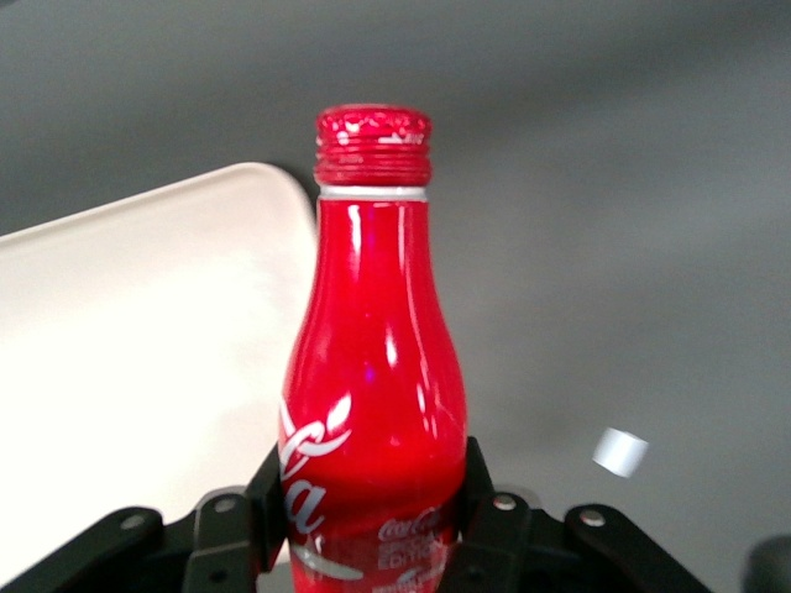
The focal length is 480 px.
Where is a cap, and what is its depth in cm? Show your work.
Position in the image: (372, 145)
Opposite edges: (318, 145), (428, 145)
Span in the image = 428 − 318 = 110 px
True span ≈ 2.4 cm
Depth = focal length × true span / span in the image = 480 × 2.4 / 110 = 10.5 cm
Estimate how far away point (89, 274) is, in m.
0.301
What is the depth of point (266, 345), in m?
0.306
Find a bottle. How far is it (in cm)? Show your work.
Position in the image: (372, 439)
Opposite edges: (294, 349), (452, 349)
Span in the image = 452 − 294 = 158 px
True span ≈ 3.7 cm
Depth = focal length × true span / span in the image = 480 × 3.7 / 158 = 11.2 cm
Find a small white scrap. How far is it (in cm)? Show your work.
Position in the image: (619, 454)
Opposite edges: (600, 442), (640, 462)
Span in the image = √((640 − 600)² + (462 − 442)²) = 45 px
True span ≈ 3.1 cm
Depth = focal length × true span / span in the image = 480 × 3.1 / 45 = 33.1 cm
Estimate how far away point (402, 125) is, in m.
0.100
